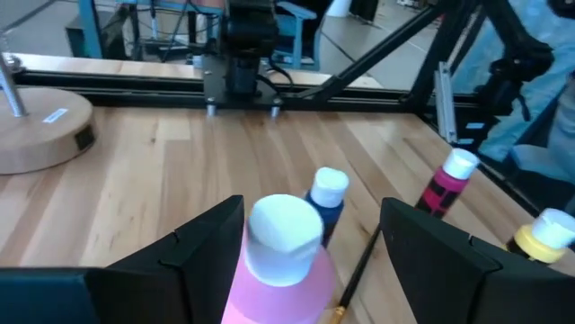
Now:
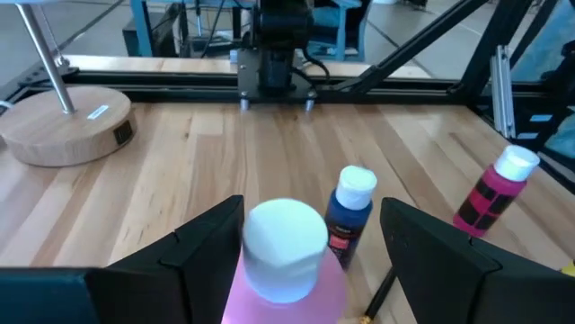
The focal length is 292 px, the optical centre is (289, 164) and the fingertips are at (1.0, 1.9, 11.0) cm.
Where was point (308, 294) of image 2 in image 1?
[305, 278]
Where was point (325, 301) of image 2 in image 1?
[318, 285]
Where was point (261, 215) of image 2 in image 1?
[266, 208]
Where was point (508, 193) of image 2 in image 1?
[455, 189]
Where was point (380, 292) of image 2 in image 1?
[351, 285]
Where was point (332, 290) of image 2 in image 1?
[323, 275]
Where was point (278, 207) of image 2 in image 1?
[279, 201]
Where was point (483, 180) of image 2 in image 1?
[435, 179]
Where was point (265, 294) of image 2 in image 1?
[267, 279]
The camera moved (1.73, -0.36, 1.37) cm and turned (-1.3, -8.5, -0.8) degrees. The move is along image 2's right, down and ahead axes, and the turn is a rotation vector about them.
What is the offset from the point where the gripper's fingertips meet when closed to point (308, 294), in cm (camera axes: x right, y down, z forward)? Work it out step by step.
Match in image 1: (305, 278)
Lens distortion: small
With the camera's turn undone = (305, 278) rotated by (1.3, 8.5, 0.8) degrees = (347, 273)
Shift in x = 347 − 308 = 39 px
Pixels from centre = 347 − 289 = 58 px
Depth = (focal length × move right − pixels from centre × move ahead) ÷ shift = (292 × 1.73 − 58 × 1.37) ÷ 39 = (505.16 − 79.46) ÷ 39 = 425.7 ÷ 39 = 10.9 cm
Right of the camera = (x − centre x) × depth ÷ focal length = (308 − 289) × 10.9 ÷ 292 = 0.7 cm
Down from the camera = (y − centre y) × depth ÷ focal length = (294 − 164) × 10.9 ÷ 292 = 4.9 cm
From the fingertips = (right, down, depth) − fingertips = (0.7, 4.9, 10.9) − (1.0, 1.9, 11.0) = (-0.3, 3.0, -0.1) cm
If I closed now, would that point be between the fingertips? no
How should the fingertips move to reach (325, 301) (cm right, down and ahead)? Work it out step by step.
Match in image 1: (318, 285)
Lens distortion: small
With the camera's turn undone = (318, 285) rotated by (1.3, 8.5, 0.8) degrees = (361, 281)
Shift in x = 361 − 325 = 36 px
Pixels from centre = 361 − 289 = 72 px
Depth = (focal length × move right − pixels from centre × move ahead) ÷ shift = (292 × 1.73 − 72 × 1.37) ÷ 36 = (505.16 − 98.64) ÷ 36 = 406.52 ÷ 36 = 11.3 cm
Right of the camera = (x − centre x) × depth ÷ focal length = (325 − 289) × 11.3 ÷ 292 = 1.4 cm
Down from the camera = (y − centre y) × depth ÷ focal length = (301 − 164) × 11.3 ÷ 292 = 5.3 cm
From the fingertips = (right, down, depth) − fingertips = (1.4, 5.3, 11.3) − (1.0, 1.9, 11.0) = (0.4, 3.4, 0.3) cm
If I closed now, would that point be between the fingertips? no
